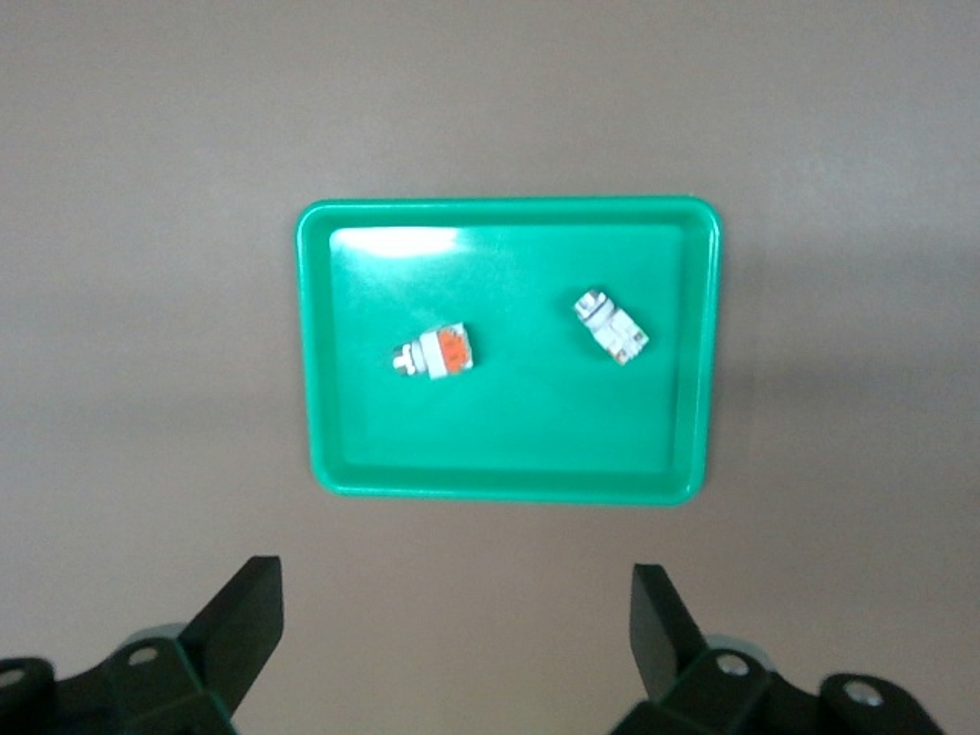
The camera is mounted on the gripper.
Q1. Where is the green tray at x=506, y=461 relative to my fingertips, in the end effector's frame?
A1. right 0.8 inches, down 1.9 inches, forward 14.2 inches

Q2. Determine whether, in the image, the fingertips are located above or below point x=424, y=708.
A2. above

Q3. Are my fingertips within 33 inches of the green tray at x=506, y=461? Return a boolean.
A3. true

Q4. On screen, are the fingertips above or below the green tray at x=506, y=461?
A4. below

